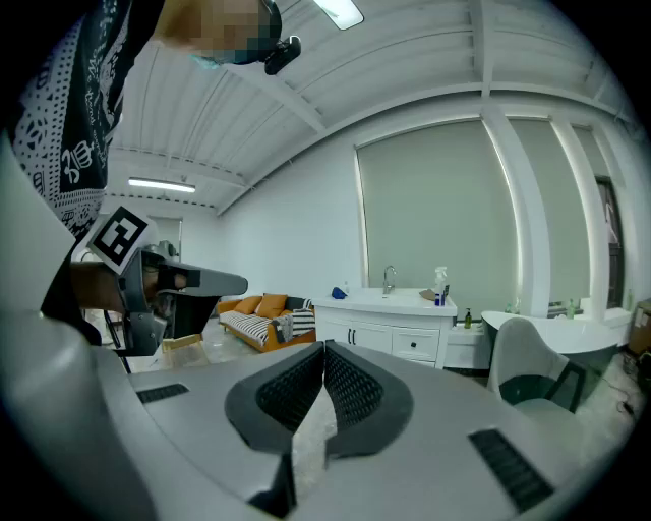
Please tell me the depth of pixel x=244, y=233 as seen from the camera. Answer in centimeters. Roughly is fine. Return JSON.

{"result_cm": 290}

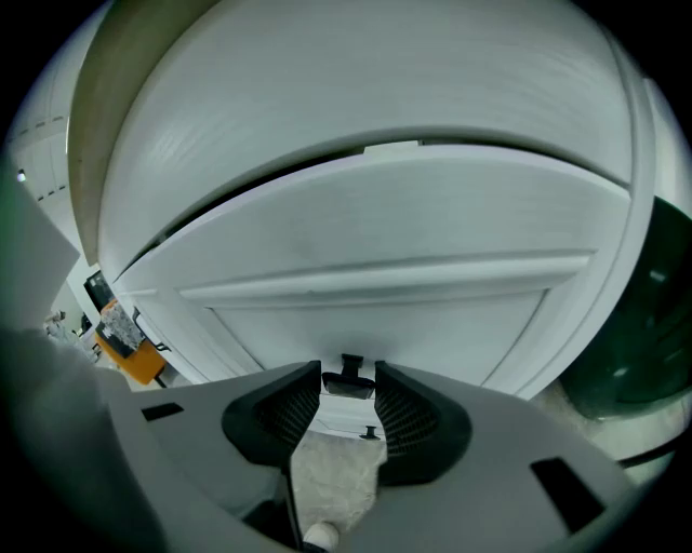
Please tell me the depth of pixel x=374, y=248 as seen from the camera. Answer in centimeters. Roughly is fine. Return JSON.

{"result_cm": 6}

